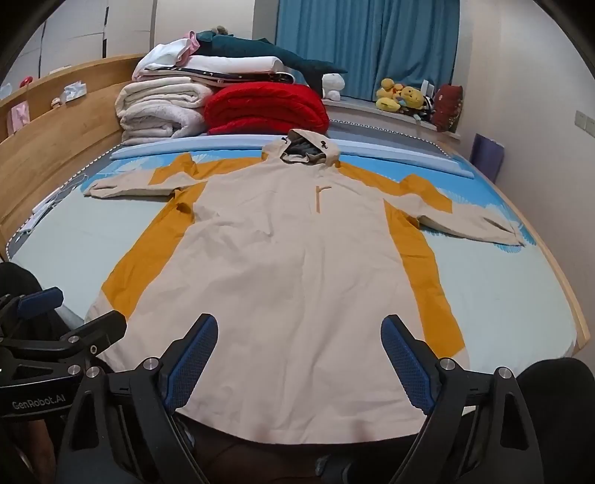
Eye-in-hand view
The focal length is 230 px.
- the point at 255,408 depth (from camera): 0.215 m
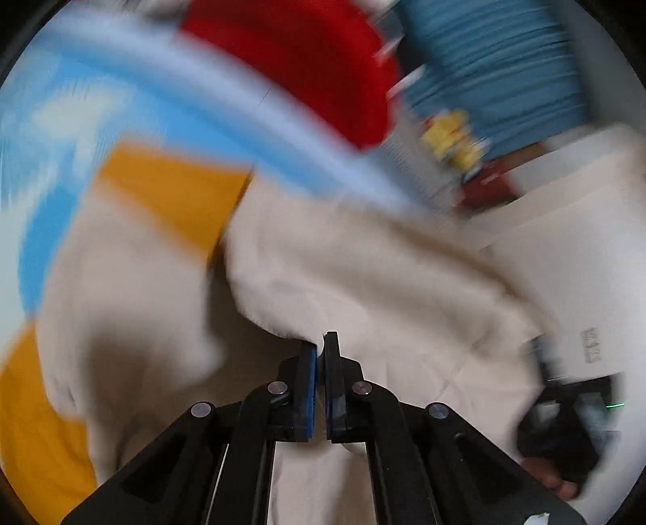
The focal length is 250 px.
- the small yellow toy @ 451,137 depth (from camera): 1.049 m
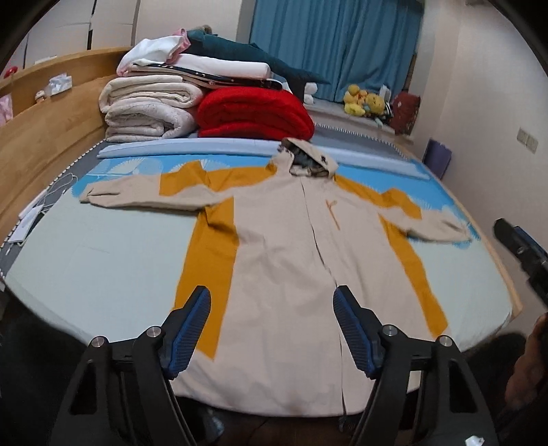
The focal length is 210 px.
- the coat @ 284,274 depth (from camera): 0.403 m
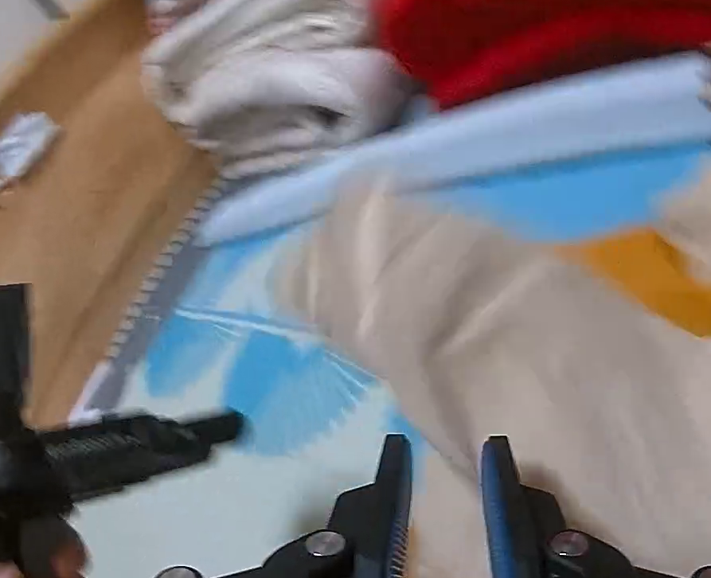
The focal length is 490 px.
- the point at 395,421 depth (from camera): 0.396 m
